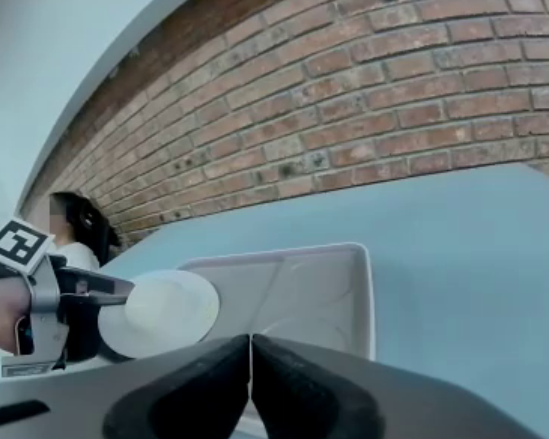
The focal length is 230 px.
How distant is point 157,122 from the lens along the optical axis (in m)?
0.743

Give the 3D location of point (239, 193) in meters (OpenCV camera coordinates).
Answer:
(-0.115, -0.088, 0.745)

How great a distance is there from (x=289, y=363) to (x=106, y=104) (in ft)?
3.859

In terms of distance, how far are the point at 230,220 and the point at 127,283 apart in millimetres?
434

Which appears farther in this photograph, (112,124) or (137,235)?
(137,235)

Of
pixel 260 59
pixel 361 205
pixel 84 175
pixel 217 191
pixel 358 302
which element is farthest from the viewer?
pixel 84 175

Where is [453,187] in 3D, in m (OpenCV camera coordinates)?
(0.376, -0.068, 0.414)

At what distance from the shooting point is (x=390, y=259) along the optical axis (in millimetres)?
287

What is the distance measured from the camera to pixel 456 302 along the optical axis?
18.7 cm

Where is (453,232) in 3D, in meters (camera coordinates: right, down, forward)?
(0.261, 0.018, 0.289)

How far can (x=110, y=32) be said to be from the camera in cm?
49.0

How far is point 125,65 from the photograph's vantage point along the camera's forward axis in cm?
67.3

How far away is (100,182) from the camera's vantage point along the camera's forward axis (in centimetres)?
103.5

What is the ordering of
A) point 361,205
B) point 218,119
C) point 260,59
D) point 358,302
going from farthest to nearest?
point 218,119 > point 260,59 > point 361,205 > point 358,302

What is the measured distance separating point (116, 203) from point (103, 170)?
190 mm

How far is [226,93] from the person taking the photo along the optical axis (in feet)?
2.026

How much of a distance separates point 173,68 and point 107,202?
85.6 cm

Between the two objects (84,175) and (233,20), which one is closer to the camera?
(233,20)

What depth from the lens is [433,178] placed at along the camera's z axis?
0.487 m

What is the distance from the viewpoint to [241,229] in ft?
1.893

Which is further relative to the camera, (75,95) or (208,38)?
(75,95)

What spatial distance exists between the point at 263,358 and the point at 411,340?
0.514 ft

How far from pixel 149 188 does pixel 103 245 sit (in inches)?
12.30
